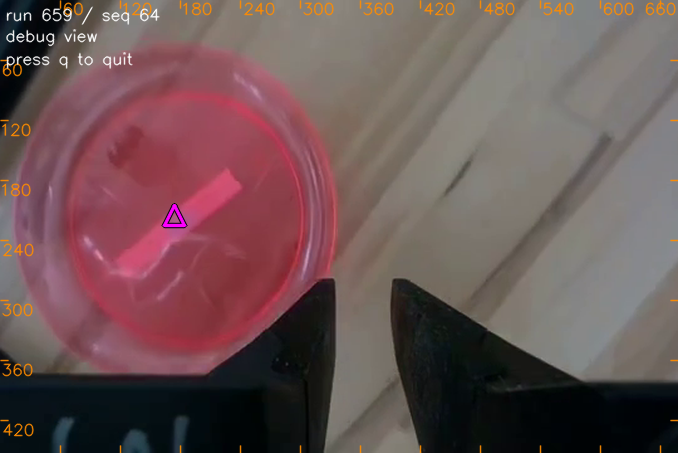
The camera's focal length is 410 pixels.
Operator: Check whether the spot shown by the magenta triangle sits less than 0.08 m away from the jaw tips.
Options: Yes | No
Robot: No
